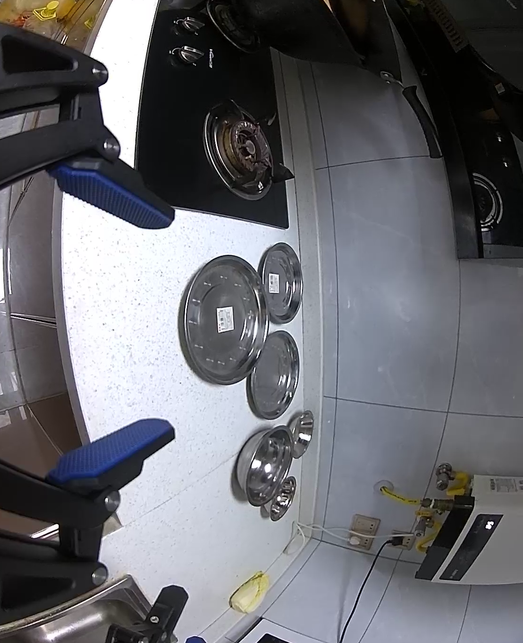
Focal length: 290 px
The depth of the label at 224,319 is 0.47 m.
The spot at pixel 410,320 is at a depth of 0.58 m.
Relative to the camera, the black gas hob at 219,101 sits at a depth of 0.41 m.
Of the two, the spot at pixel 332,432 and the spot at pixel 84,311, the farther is the spot at pixel 332,432.
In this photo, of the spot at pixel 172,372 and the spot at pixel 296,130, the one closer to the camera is the spot at pixel 172,372.
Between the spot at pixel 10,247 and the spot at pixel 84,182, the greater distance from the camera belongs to the spot at pixel 10,247.
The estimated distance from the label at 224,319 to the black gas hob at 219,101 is 0.40 m.
